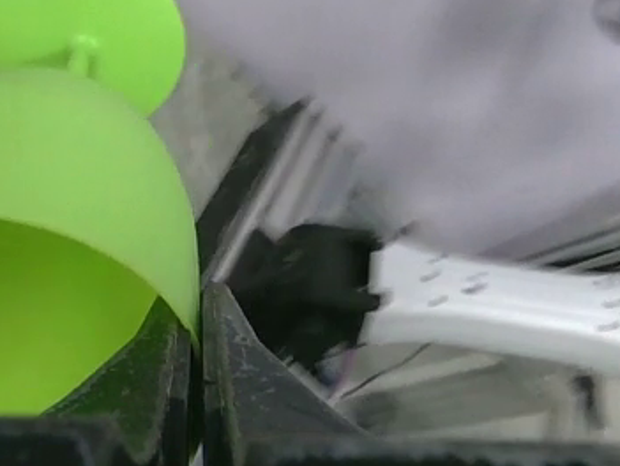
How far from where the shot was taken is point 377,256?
491mm

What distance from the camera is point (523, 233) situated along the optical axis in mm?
818

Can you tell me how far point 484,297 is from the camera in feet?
1.573

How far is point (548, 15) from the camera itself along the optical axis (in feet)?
2.081

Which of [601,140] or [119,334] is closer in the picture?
[119,334]

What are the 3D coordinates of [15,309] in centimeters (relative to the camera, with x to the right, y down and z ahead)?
(-7.4, 1.9, 16.5)

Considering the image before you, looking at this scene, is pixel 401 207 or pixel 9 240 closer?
pixel 9 240

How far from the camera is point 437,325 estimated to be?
18.93 inches

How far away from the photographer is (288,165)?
28.40 inches

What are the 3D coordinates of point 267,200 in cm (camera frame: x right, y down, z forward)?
(-4.2, -3.2, 67.9)

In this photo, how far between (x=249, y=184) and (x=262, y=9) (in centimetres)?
18.2

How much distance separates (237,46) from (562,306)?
0.429m

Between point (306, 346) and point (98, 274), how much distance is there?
0.312 metres

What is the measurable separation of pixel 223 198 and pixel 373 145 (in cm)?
21.6

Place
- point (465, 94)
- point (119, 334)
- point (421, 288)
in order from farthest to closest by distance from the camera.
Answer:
point (465, 94) > point (421, 288) > point (119, 334)

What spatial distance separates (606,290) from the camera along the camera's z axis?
489mm

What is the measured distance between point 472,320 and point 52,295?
353 millimetres

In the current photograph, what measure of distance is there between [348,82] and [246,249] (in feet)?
0.750

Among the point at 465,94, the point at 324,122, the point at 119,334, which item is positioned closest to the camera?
the point at 119,334

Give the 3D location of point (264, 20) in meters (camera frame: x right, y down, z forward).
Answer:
(-0.047, -0.219, 0.706)

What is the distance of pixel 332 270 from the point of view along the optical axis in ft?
1.568

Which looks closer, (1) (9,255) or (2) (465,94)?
(1) (9,255)

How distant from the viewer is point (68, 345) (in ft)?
0.549
